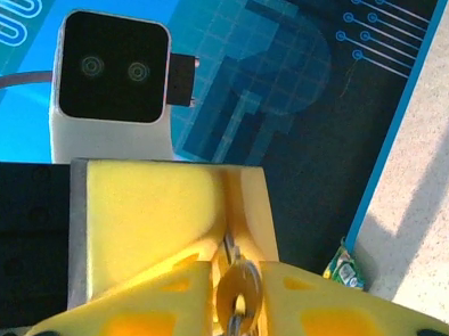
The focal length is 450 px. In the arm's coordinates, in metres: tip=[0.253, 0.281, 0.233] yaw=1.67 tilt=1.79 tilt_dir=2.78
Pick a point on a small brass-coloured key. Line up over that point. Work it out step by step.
Small brass-coloured key: at (239, 296)
Spot straight below the gripper: (235, 284)
Error right in the image ≈ 0.001 m
Error up in the image ≈ -0.011 m
Image right, in the arm's axes = (cos(yaw), sin(yaw)) = (cos(1.67), sin(1.67)) = (-0.099, 0.995)
Image up, in the arm's axes = (-sin(yaw), cos(yaw)) = (-0.995, -0.099)
Move = error right * image right + error up * image up = 0.001 * (-0.099, 0.995) + (-0.011) * (-0.995, -0.099) = (0.011, 0.002) m
Target = tip + move = (0.253, 0.281) + (0.011, 0.002) = (0.264, 0.283) m
Distance to move = sqrt(0.011^2 + 0.002^2) = 0.011 m
Lined up to begin with (within 0.02 m)? 0.011 < 0.02, so yes
